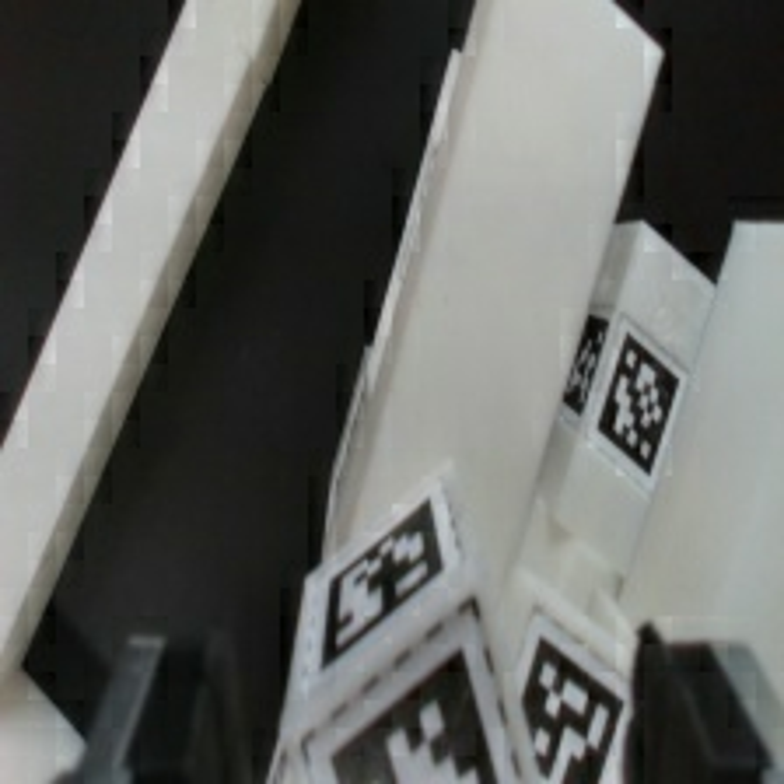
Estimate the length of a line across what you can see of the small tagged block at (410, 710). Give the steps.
Real span ≈ 2.5 cm
Endpoints: (318, 731), (496, 692)
Apparent span = √((496 - 318)² + (731 - 692)²) = 182 px
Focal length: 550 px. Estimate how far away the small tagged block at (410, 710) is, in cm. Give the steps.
Depth = focal length × real span / apparent span = 550 × 2.5 / 182 = 7.6 cm
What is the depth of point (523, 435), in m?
0.107
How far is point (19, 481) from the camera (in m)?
0.174
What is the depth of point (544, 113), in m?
0.102
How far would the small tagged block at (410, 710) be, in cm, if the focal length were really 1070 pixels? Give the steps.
Depth = focal length × real span / apparent span = 1070 × 2.5 / 182 = 14.7 cm
